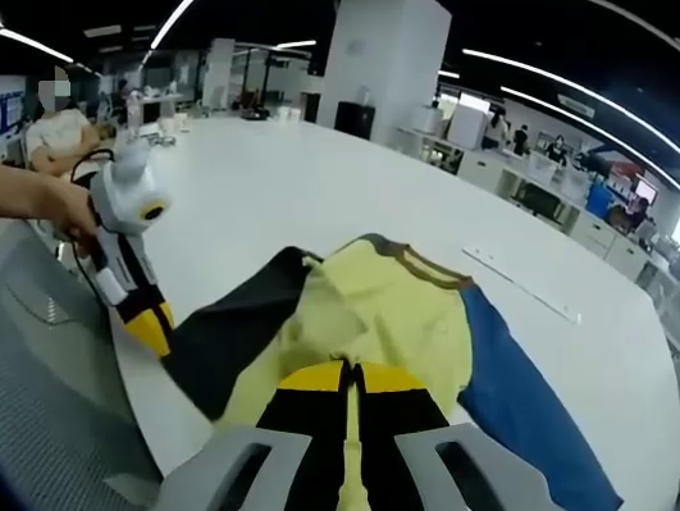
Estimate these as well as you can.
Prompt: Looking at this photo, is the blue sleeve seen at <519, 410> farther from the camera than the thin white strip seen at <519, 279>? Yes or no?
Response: No

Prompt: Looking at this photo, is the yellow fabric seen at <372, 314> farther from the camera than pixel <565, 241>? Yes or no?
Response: No

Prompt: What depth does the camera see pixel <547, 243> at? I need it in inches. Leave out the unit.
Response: 25.0

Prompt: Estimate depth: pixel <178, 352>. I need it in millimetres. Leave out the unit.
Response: 223

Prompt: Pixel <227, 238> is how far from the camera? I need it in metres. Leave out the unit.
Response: 0.403

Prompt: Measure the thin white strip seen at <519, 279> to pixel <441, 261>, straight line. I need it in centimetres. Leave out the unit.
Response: 17.7

